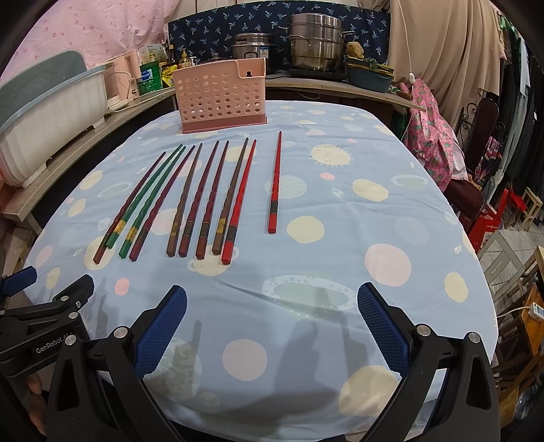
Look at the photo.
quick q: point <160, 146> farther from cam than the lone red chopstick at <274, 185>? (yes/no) yes
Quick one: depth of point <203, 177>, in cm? 25.8
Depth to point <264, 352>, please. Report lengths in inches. 4.9
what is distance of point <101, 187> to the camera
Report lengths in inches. 10.9
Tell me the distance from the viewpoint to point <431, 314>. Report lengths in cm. 12.9
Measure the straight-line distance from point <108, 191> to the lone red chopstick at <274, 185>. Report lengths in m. 0.273
